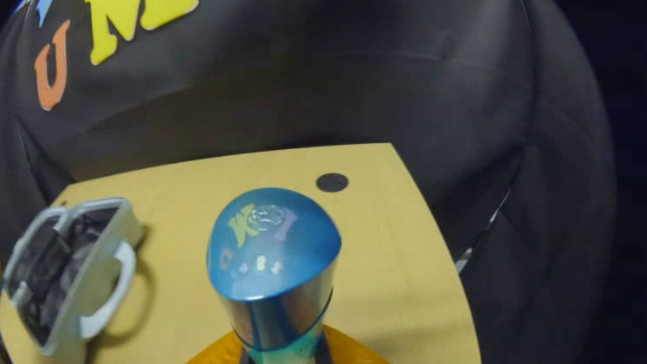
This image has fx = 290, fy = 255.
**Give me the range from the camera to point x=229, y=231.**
That's 7.1 centimeters.

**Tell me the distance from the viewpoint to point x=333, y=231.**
Close to 7.5 centimeters.

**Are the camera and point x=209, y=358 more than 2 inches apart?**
yes

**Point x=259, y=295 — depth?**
About 5.9 centimeters.

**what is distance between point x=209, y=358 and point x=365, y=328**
roughly 24.0 centimeters

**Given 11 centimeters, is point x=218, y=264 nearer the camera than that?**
yes

